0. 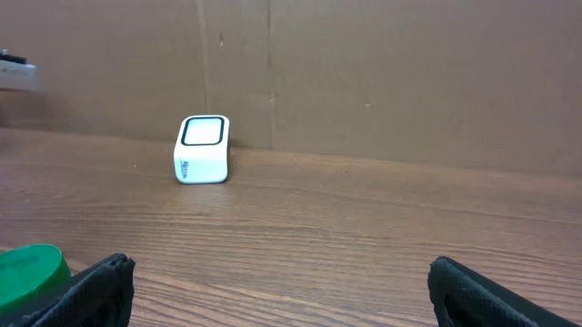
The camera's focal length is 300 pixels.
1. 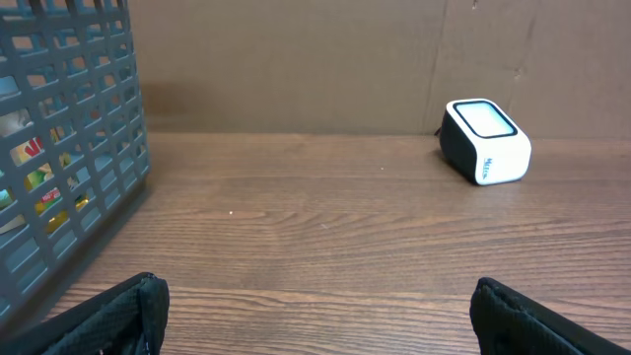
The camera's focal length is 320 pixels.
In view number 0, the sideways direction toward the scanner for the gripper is left.
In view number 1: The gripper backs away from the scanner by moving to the left.
